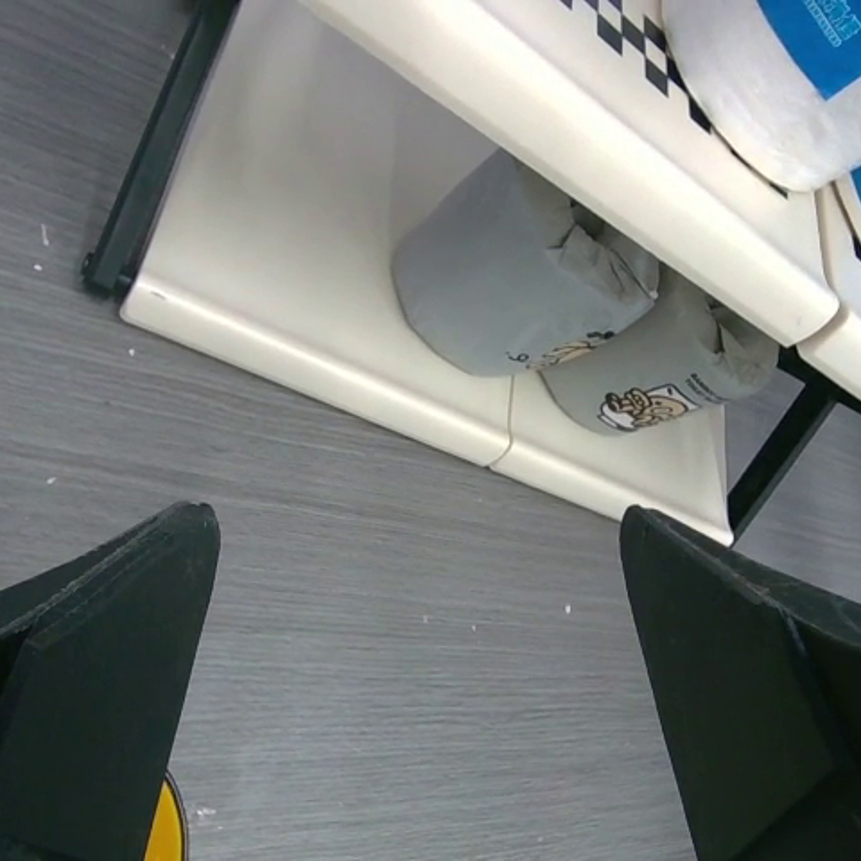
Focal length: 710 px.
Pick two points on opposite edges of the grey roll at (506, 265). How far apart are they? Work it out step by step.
Actual span ≈ 11.4 cm
Endpoints: (442, 201), (589, 348)
Span in pixels = √((589 - 442)² + (348 - 201)²) = 208 px
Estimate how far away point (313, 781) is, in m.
0.33
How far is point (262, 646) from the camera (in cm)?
33.6
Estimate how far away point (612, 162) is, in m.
0.22
